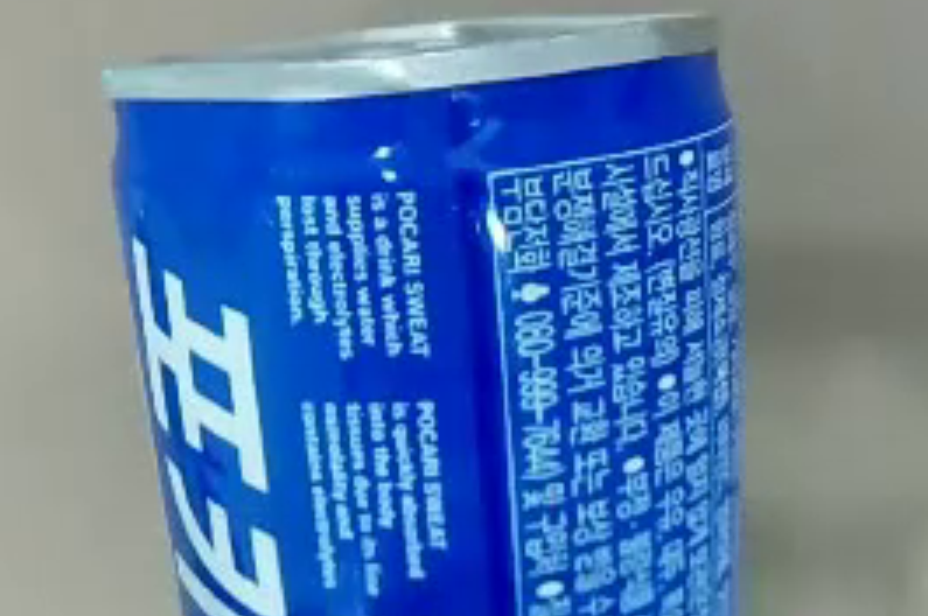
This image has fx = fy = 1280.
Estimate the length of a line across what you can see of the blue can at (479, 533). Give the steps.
Real size ≈ 4.8 cm
Edge pixels: (171, 555), (737, 515)
Size in the image = √((737 - 171)² + (555 - 515)²) = 567 px
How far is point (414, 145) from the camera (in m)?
0.089
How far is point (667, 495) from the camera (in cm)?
9.8
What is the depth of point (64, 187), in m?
0.280
